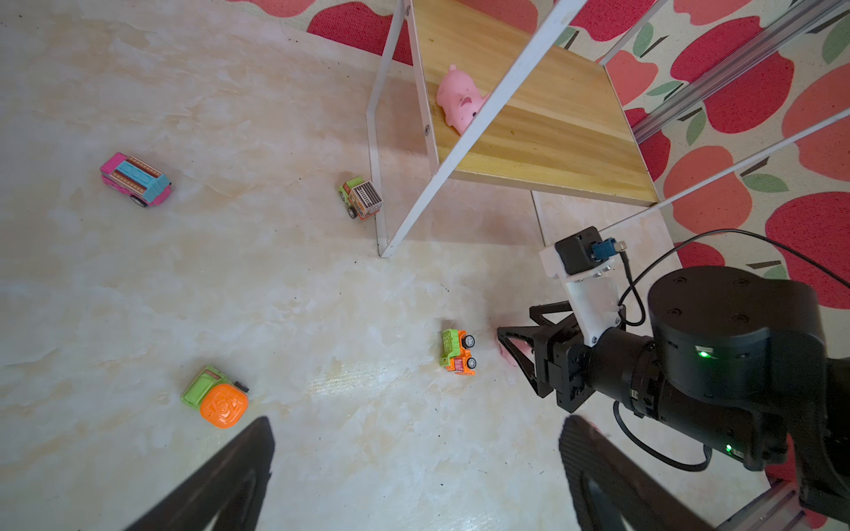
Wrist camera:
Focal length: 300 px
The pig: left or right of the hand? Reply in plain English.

My answer: right.

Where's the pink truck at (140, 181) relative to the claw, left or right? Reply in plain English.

left

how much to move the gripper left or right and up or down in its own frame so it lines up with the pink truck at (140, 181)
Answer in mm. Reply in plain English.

Go 234 millimetres to the left and 30 millimetres up.

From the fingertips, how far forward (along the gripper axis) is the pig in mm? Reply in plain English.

Close to 188 millimetres.

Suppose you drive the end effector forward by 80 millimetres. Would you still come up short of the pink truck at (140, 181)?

yes

